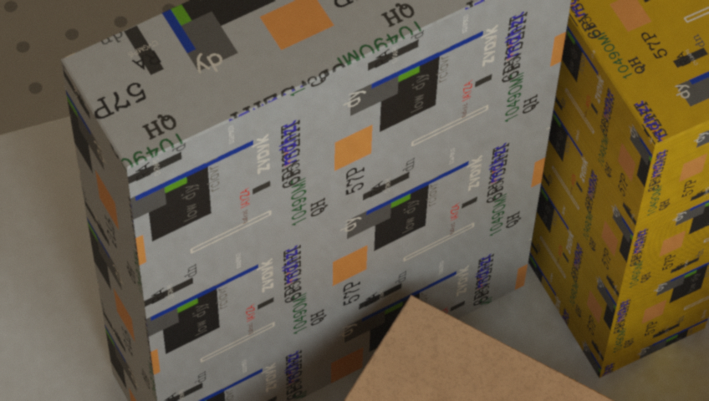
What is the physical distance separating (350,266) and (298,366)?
0.083m

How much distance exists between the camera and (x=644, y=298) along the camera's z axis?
1.182m

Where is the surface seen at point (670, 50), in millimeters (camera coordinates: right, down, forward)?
(135, -64, 1064)

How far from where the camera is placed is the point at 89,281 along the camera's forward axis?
1266 millimetres

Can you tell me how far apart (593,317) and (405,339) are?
109 millimetres

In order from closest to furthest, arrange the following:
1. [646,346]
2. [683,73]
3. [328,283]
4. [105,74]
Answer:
1. [105,74]
2. [683,73]
3. [328,283]
4. [646,346]

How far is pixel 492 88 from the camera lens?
3.500 ft

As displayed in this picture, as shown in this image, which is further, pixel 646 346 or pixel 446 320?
pixel 646 346

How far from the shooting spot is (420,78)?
102.4cm

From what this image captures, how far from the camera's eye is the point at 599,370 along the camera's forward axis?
4.059 ft

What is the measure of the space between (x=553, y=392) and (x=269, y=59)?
0.815 feet

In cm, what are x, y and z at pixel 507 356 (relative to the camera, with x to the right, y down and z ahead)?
(7.1, 7.2, 115.2)

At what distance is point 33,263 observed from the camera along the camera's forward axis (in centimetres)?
127.1

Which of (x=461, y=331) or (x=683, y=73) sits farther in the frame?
(x=461, y=331)

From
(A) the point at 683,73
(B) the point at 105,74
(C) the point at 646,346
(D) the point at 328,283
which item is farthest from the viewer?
(C) the point at 646,346

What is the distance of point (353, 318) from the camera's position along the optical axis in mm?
1189

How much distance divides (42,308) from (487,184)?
0.836ft

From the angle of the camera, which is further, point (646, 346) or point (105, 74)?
point (646, 346)

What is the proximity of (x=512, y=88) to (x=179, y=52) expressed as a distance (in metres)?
0.166

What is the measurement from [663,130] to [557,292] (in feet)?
0.722

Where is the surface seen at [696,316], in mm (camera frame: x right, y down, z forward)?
(170, 58, 1237)

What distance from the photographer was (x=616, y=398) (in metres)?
1.239

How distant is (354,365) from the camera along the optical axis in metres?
1.237
